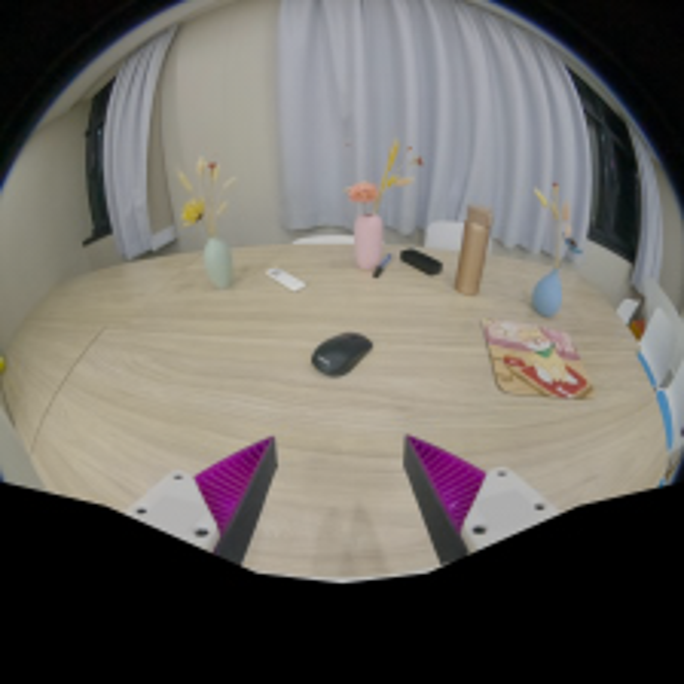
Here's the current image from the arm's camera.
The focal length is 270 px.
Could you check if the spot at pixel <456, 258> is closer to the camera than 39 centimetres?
no
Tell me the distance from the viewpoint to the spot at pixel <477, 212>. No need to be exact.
It's about 47 centimetres away.
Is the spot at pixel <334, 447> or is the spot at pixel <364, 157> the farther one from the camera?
It would be the spot at pixel <364, 157>.
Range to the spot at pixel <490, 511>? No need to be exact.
7 centimetres from the camera.
